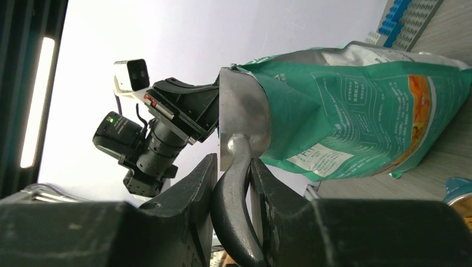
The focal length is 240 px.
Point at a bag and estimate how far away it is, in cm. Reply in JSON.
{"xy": [366, 99], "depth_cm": 26.4}
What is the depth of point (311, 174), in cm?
32.3
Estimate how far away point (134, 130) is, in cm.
36.6
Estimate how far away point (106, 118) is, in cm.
35.5
